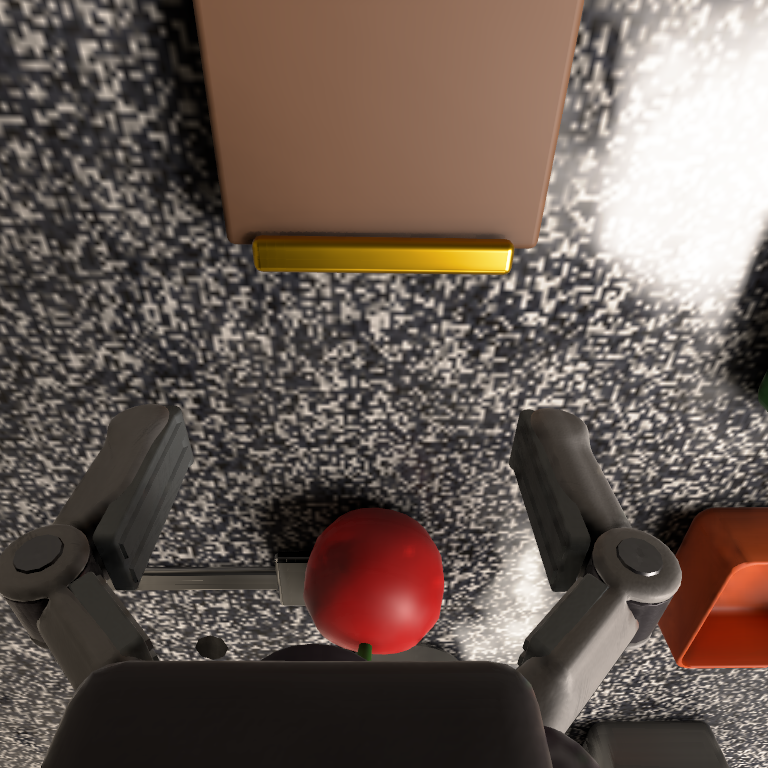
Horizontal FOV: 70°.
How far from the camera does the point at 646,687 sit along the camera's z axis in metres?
0.421

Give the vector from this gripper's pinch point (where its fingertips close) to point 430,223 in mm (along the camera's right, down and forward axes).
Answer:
(23, -65, 68)

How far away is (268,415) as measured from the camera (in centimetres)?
26.5

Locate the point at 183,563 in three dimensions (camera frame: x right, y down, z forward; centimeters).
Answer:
(-11.9, 10.7, 32.5)

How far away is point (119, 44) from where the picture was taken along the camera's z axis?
179mm

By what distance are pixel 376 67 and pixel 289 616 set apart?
0.320m

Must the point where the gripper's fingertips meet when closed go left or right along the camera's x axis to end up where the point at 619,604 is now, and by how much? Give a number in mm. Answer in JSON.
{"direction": "right", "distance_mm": 41}

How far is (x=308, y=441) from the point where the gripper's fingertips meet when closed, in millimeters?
160

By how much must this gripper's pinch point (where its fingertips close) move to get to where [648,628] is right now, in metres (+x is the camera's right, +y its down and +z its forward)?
(0.048, 0.028, -0.034)

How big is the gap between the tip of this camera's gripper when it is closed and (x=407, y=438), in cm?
15.8

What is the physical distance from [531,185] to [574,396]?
117 mm

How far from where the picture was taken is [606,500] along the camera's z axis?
9.5 cm

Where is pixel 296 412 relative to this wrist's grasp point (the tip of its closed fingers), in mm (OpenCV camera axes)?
(-35, 3, 145)

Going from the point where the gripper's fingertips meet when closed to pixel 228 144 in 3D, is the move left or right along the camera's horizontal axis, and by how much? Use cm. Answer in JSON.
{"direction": "left", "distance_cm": 4.2}

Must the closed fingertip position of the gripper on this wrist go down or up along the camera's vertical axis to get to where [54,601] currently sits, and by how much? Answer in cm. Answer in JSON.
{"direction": "down", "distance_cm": 2.0}

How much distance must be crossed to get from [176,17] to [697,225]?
0.666 feet

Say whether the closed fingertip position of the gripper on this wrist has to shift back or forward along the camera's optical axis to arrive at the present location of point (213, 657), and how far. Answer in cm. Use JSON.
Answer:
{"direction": "back", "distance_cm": 7.9}

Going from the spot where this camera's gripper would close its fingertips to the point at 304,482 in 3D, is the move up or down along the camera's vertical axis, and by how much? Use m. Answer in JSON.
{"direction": "down", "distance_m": 0.042}

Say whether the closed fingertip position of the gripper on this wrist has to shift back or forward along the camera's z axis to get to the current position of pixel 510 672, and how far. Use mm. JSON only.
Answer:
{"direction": "back", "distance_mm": 82}

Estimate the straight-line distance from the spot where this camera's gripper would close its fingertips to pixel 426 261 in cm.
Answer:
8.9
